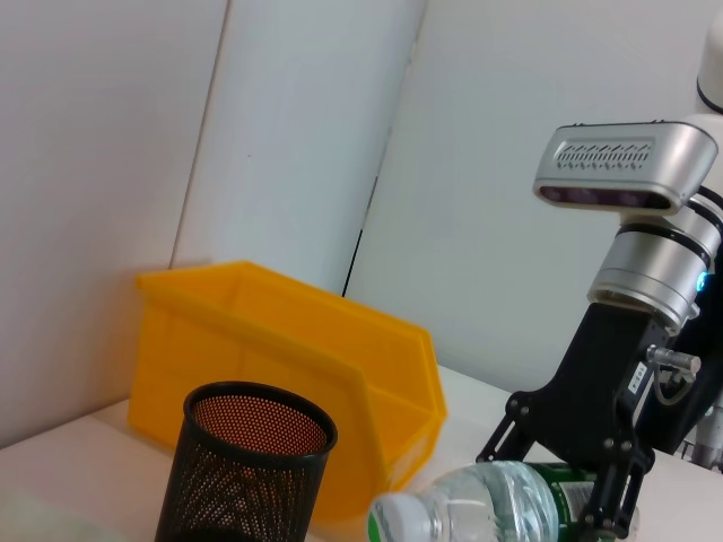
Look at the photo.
please estimate depth for the spot at pixel 193,427
(in cm)
=> The depth is 33.2cm.
When you look at this picture and think about how far things are from the camera, which would you say is nearer, the spot at pixel 50,425 or the spot at pixel 229,159?
=> The spot at pixel 50,425 is closest.
Tell me the distance from the camera to the spot at pixel 582,216. (in cm)
=> It's 81.2cm away.
is the camera less than 100cm away from the spot at pixel 695,50
=> Yes
Depth to the spot at pixel 27,350, please. (in cm)
=> 45.3cm, roughly.
distance from the spot at pixel 695,50 to the spot at pixel 50,425? (in cm)
=> Close to 71.9cm.
